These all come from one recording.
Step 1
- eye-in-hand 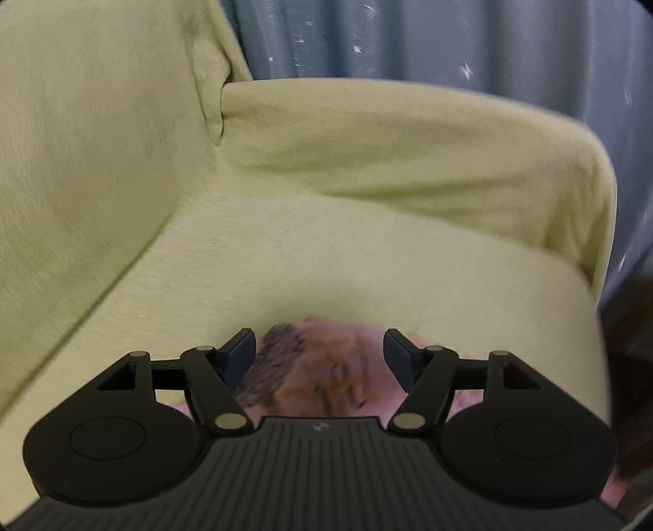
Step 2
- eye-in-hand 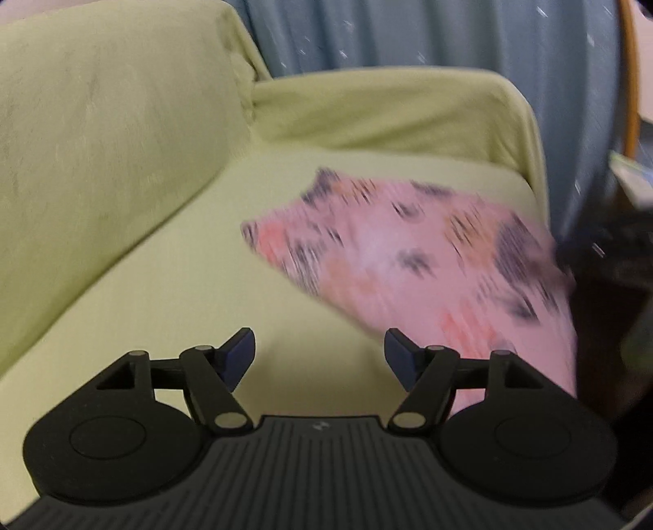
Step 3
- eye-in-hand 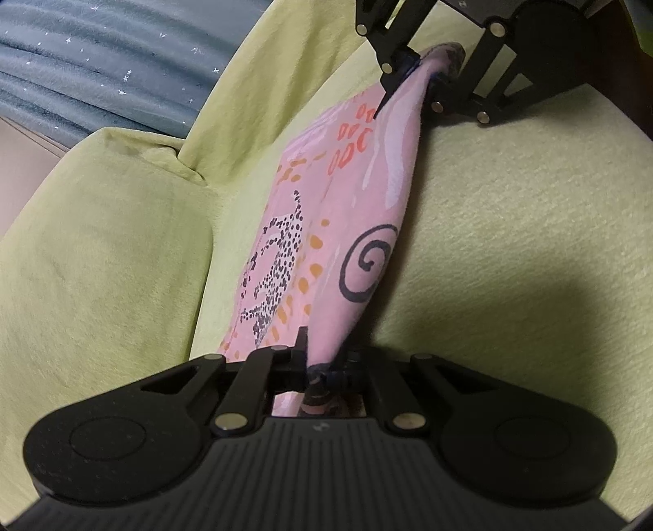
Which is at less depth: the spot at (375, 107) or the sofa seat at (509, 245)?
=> the sofa seat at (509, 245)
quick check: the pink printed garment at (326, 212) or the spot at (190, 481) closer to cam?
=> the spot at (190, 481)
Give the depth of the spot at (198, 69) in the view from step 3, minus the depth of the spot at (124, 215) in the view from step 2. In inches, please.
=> 9.9 inches
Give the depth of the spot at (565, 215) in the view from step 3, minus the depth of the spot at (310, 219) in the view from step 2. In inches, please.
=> -8.7 inches
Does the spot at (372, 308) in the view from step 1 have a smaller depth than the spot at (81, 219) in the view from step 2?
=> yes
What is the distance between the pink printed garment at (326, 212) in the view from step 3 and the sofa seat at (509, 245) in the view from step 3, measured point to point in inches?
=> 4.1 inches
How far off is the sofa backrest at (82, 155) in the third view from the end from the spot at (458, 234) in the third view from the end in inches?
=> 16.8 inches
